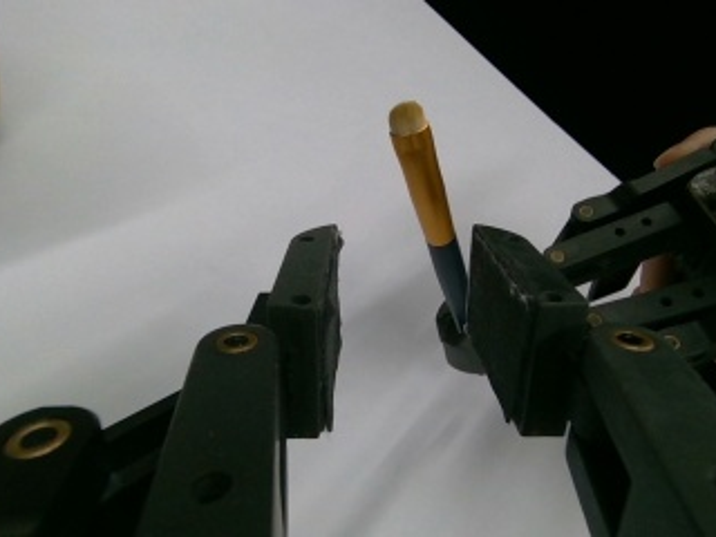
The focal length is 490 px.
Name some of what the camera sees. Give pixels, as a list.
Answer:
- brush (428, 211)

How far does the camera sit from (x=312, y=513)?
0.17m

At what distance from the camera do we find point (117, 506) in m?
0.07

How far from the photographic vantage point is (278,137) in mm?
276

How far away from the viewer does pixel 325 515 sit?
172 mm

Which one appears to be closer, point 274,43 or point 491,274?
point 491,274

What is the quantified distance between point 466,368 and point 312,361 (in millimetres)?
102

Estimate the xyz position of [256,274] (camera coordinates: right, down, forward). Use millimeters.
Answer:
(-45, 2, 217)

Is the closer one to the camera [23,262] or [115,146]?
[23,262]

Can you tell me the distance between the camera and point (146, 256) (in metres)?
0.20

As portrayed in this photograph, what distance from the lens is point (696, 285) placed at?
149mm

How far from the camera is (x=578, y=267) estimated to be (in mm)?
169

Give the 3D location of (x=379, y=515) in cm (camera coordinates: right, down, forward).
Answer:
(0.8, 9.2, 18.1)

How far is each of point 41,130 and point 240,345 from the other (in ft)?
0.63

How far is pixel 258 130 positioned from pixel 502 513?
225 mm

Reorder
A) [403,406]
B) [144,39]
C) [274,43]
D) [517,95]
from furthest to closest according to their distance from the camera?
[517,95] > [274,43] > [144,39] > [403,406]

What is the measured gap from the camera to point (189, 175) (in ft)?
0.76

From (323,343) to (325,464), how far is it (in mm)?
115
